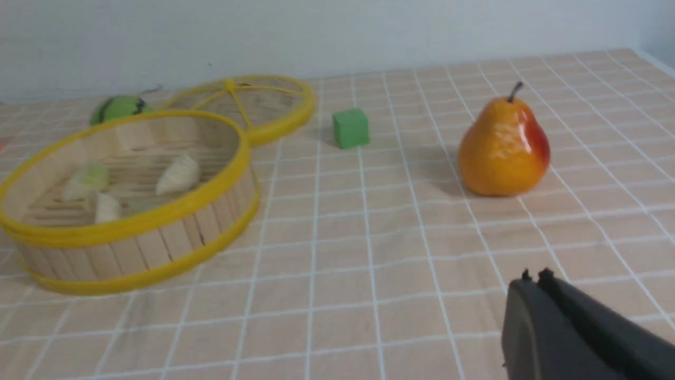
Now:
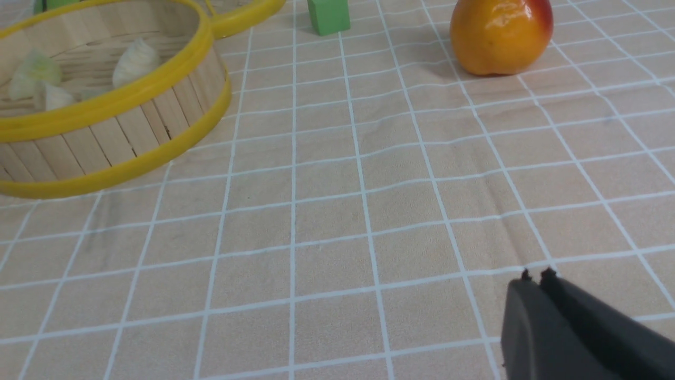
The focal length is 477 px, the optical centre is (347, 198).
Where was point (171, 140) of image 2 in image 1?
[203, 246]
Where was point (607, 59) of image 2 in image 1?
[600, 185]
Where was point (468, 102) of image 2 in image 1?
[473, 220]
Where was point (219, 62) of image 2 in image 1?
[251, 174]
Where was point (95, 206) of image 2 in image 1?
[129, 305]
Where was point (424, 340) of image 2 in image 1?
out of view
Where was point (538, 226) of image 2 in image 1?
hidden
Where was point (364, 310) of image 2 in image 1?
out of view
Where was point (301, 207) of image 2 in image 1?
[317, 315]
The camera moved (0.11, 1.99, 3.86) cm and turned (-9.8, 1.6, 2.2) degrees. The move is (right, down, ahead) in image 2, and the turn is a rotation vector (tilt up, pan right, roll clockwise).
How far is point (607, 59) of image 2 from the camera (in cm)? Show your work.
In image 1: (600, 185)
Lens distortion: small
With the camera's turn undone = (600, 185) rotated by (9.8, -1.6, -2.2) degrees = (586, 93)
Shift in y = 93 - 59 = 34 px
Pixels from centre = 93 - 198 = -105 px
Depth = (focal length * move down - pixels from centre * move ahead) / shift = (477 * 1.99 - (-105) * 3.86) / 34 = (949.23 - (-405.3)) / 34 = 1354.53 / 34 = 39.8 cm
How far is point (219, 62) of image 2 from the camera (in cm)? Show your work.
In image 1: (251, 174)
Lens distortion: small
With the camera's turn undone = (251, 174) rotated by (9.8, -1.6, -2.2) degrees = (232, 94)
Shift in y = 94 - 62 = 32 px
Pixels from centre = 94 - 198 = -104 px
Depth = (focal length * move down - pixels from centre * move ahead) / shift = (477 * 1.99 - (-104) * 3.86) / 32 = (949.23 - (-401.44)) / 32 = 1350.67 / 32 = 42.2 cm
